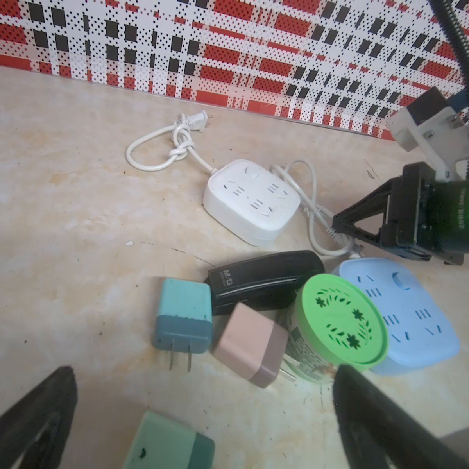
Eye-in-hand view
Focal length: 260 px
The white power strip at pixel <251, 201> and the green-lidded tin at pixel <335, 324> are 14.3 cm apart.
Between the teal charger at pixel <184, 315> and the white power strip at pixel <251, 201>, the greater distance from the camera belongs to the white power strip.
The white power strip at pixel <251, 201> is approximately 9.6 cm in width.
